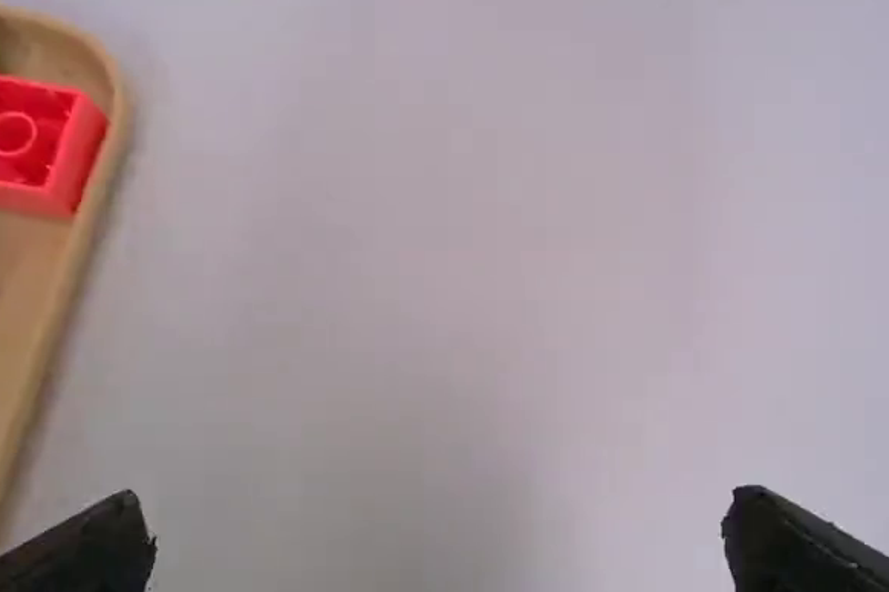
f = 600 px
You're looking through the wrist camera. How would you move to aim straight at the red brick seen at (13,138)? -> Left 0.116 meters, then up 0.043 meters.
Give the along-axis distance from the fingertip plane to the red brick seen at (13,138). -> 0.095 meters.
